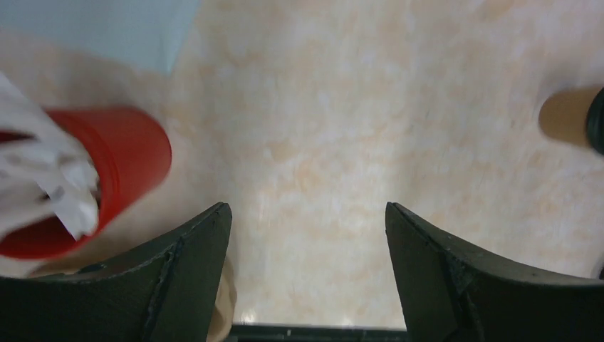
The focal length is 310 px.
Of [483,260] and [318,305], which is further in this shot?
[318,305]

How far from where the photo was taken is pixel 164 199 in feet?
1.222

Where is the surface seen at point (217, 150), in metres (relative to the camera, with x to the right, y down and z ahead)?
(-0.107, -0.024, 0.369)

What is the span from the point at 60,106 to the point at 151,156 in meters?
0.137

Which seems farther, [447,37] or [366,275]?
[366,275]

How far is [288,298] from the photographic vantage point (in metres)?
0.420

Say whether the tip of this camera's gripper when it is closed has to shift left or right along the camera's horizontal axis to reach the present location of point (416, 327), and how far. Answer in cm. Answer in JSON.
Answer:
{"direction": "right", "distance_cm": 3.9}

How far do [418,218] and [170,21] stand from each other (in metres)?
0.342

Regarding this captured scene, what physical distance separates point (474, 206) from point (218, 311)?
1.188ft

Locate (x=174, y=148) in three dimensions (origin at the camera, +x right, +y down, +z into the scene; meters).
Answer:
(-0.157, -0.027, 0.362)

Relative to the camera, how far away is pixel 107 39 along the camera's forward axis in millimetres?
331

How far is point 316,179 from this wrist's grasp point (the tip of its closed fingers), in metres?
0.243

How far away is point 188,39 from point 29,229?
23.4cm

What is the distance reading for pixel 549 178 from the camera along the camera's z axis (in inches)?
17.12

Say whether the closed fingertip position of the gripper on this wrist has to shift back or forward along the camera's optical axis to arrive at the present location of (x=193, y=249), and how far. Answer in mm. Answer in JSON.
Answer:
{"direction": "back", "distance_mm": 47}

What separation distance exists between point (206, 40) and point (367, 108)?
0.203 metres

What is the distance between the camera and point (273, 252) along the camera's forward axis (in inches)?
15.90

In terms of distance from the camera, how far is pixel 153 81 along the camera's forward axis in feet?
1.133

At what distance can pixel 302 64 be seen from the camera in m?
0.362

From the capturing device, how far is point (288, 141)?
14.89 inches

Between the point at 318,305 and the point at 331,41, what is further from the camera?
the point at 318,305

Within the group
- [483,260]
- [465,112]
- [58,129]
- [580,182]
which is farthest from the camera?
[580,182]

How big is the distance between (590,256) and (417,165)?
33.2 cm

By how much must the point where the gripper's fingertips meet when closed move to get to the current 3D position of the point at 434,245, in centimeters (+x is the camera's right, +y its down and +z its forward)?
(3.9, 0.3, -5.6)

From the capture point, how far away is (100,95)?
0.341 meters

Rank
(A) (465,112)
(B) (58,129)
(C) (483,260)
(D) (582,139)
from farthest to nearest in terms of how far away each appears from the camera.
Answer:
(A) (465,112) > (D) (582,139) > (B) (58,129) > (C) (483,260)

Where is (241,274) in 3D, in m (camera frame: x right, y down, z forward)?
(-0.087, 0.136, 0.404)
